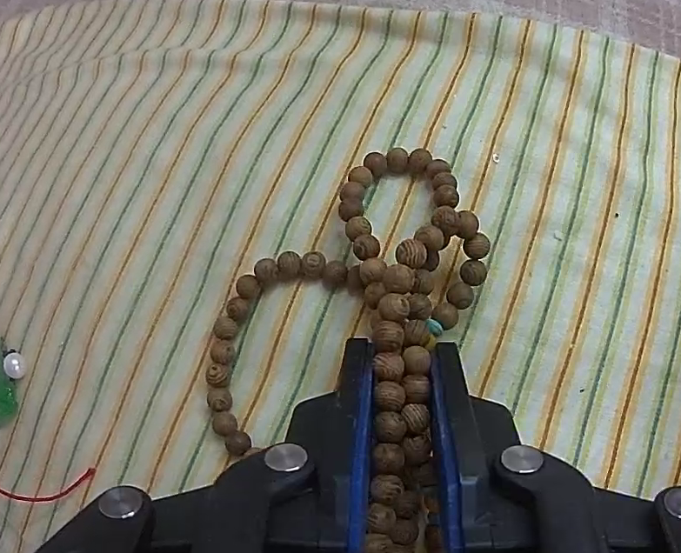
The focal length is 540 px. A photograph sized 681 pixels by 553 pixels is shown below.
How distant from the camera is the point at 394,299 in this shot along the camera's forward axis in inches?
4.97

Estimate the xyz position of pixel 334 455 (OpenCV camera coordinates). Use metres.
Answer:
(-0.001, 0.029, 0.085)

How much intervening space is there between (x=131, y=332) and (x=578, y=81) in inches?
6.18

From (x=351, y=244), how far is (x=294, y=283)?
19 mm

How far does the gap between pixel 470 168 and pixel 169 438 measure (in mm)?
114

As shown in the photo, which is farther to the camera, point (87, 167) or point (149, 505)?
point (87, 167)

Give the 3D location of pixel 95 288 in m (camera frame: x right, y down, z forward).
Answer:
(-0.077, 0.005, 0.157)

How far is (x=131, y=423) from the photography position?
0.463 ft

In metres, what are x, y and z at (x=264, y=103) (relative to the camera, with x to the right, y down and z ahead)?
(-0.025, -0.056, 0.167)

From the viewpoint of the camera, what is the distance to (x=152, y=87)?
0.178 metres

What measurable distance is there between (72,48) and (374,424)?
0.196 meters

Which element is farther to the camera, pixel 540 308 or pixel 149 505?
pixel 540 308

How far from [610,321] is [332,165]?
0.090 metres

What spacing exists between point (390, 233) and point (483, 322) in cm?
3.5

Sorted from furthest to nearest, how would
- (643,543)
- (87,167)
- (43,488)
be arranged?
1. (87,167)
2. (43,488)
3. (643,543)

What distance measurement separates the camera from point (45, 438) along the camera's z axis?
0.144m

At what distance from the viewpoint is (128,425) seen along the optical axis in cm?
14.1

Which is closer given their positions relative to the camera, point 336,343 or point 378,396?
point 378,396

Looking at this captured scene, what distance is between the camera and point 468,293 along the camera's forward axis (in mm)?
133

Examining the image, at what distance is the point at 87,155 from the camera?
0.174 metres

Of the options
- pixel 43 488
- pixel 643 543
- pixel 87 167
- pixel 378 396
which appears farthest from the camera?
pixel 87 167

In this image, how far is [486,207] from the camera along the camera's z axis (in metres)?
0.143

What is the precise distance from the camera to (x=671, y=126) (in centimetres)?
14.1
